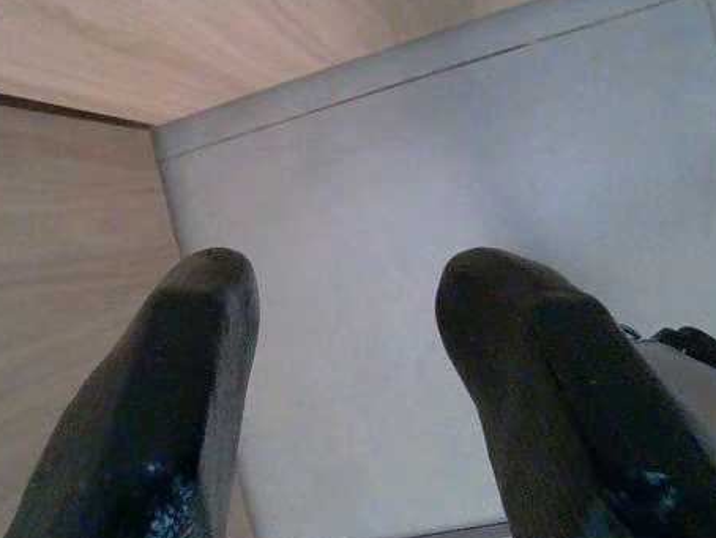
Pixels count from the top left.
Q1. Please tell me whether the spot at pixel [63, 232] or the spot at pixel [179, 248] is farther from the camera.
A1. The spot at pixel [179, 248]

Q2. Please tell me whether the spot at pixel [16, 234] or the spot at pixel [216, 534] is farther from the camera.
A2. The spot at pixel [16, 234]

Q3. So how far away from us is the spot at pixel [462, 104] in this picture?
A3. 0.665 m

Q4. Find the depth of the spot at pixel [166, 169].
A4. 0.738 m

